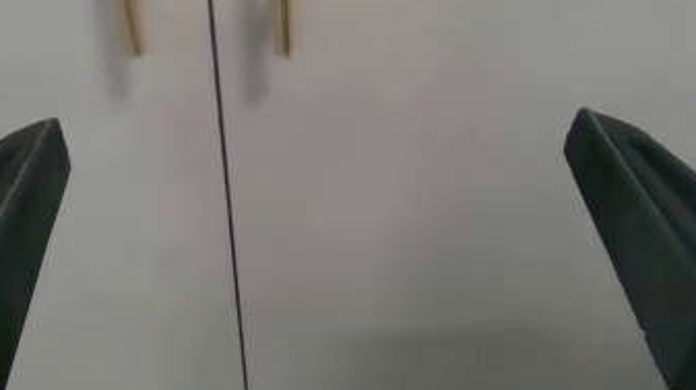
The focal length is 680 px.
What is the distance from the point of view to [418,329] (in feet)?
1.796

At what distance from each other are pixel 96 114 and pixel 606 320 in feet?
1.370

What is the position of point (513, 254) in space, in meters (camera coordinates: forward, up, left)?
(0.498, -0.042, -0.116)

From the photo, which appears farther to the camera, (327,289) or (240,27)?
(327,289)

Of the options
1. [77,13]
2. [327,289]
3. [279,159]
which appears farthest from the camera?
[327,289]

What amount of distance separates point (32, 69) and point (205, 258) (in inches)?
7.09

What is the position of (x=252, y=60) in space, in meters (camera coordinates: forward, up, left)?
(0.372, 0.075, 0.054)

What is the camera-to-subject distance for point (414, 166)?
0.435 m

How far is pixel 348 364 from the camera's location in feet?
1.880

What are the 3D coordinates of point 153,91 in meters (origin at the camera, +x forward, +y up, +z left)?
(0.377, 0.060, 0.112)

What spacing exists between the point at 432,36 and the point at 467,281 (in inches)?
8.26

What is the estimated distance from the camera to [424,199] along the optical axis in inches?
17.91

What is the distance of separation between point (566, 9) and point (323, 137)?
153 millimetres

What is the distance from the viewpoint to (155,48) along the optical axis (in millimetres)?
359

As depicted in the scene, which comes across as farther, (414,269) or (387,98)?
(414,269)

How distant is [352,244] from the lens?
1.567ft

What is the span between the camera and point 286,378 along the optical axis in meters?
0.580

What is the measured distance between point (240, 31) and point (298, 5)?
0.114 ft

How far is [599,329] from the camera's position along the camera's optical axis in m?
0.566

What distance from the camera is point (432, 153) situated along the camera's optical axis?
430 mm

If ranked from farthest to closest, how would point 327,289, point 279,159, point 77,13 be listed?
point 327,289
point 279,159
point 77,13

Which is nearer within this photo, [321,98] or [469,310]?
[321,98]
